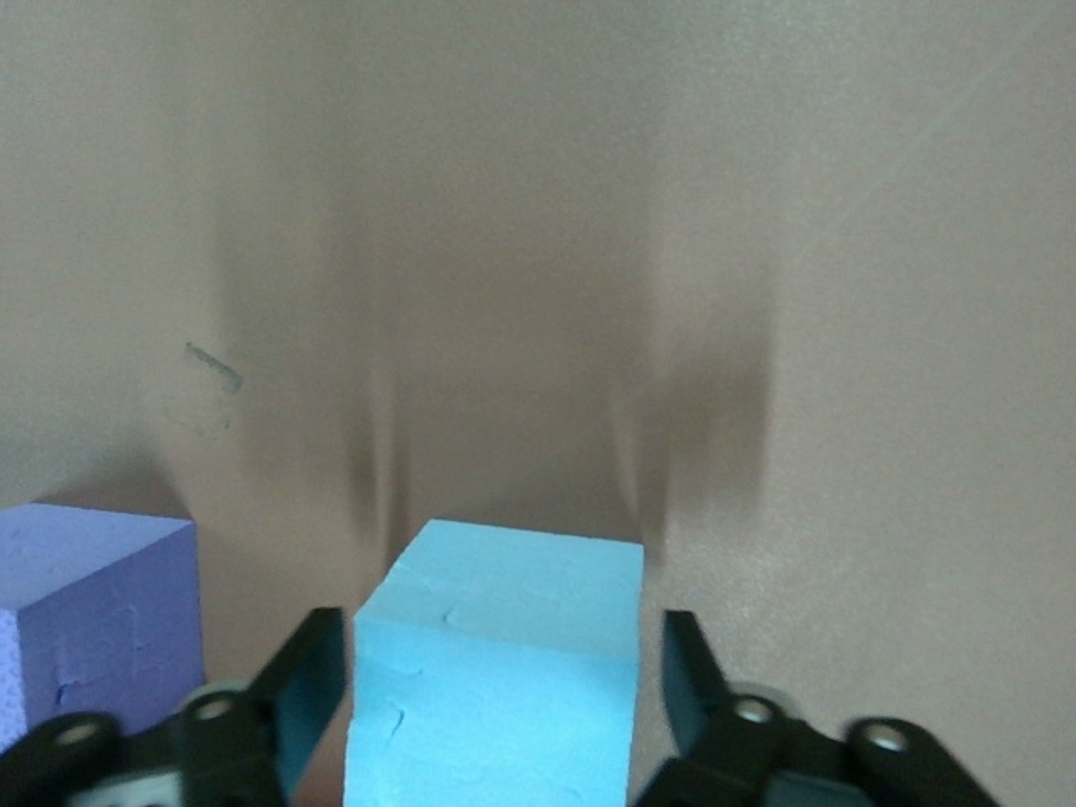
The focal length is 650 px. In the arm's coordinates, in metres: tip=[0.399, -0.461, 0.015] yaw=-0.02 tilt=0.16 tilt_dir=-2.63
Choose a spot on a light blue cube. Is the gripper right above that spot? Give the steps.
Light blue cube: at (505, 675)
Where the gripper would land: (502, 657)
Gap right in the picture ≈ 0.008 m
Gap up in the picture ≈ 0.016 m, after correcting for the viewing angle (in raw pixels, the point is below the landing spot)
Picture right, in the arm's axes = (cos(yaw), sin(yaw)) = (cos(-0.02), sin(-0.02)) = (1.000, -0.020)
Picture up, in the arm's axes = (-sin(yaw), cos(yaw)) = (0.020, 1.000)
Move = gap right × picture right + gap up × picture up = 0.008 × (1.000, -0.020) + 0.016 × (0.020, 1.000) = (0.008, 0.016) m
New position = tip + move = (0.399, -0.461) + (0.008, 0.016) = (0.407, -0.445) m
Distance to move = √(0.008² + 0.016²) = 0.018 m
Lined up (within 0.02 m)? 0.018 < 0.02, so yes
